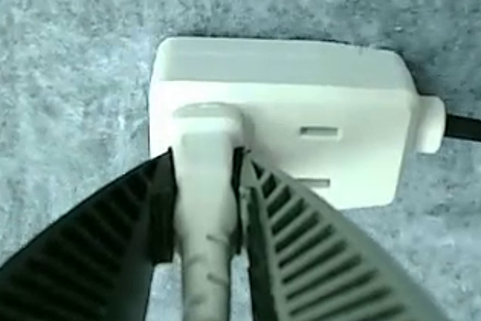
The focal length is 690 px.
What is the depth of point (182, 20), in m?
0.139
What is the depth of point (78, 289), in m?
0.094
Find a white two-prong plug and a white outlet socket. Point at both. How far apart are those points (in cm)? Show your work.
White two-prong plug: pixel (209, 230), depth ~ 11.7 cm
White outlet socket: pixel (338, 100), depth ~ 12.9 cm
Difference across the image ~ 3.2 cm
Depth difference = 12.9 - 11.7 = 1.2 cm
Straight-line distance = sqrt(difference across the image**2 + depth difference**2) = sqrt(3.2**2 + 1.2**2) = 3.4 cm
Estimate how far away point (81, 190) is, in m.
0.158
